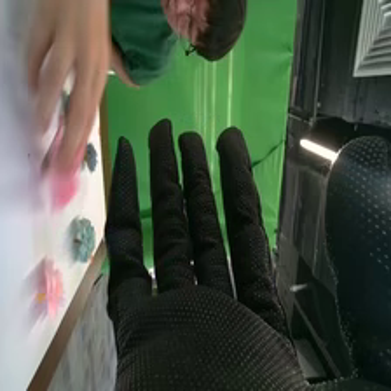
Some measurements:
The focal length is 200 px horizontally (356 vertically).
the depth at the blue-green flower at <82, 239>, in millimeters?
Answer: 336 mm
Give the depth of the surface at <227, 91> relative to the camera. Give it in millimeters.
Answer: 1431 mm
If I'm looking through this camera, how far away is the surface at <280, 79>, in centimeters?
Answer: 145.1 cm
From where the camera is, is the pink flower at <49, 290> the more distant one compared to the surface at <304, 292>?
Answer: No
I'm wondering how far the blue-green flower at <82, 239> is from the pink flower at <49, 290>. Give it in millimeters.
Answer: 92 mm
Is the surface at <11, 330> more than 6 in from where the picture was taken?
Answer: Yes
